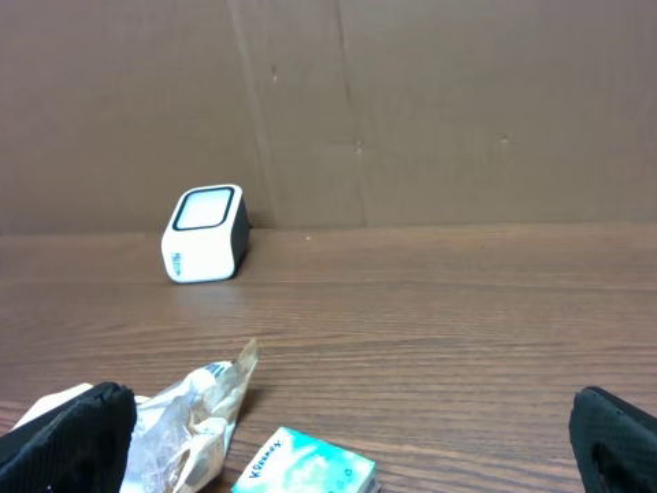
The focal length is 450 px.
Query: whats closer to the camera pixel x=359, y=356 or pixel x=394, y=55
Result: Pixel x=359, y=356
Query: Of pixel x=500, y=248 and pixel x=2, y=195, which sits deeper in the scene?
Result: Pixel x=2, y=195
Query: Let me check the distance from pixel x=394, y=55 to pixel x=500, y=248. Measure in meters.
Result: 0.270 m
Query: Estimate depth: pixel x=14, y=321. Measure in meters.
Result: 0.560 m
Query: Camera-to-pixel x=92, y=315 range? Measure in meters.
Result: 0.542 m
